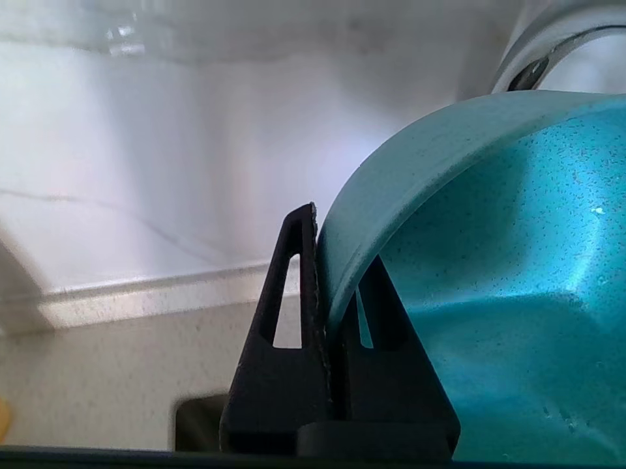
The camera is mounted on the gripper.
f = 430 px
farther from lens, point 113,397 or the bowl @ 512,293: Point 113,397.
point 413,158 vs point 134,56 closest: Point 413,158.
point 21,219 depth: 34.1 cm.
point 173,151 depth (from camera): 32.4 cm.
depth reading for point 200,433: 36.1 cm.
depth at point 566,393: 14.3 cm.
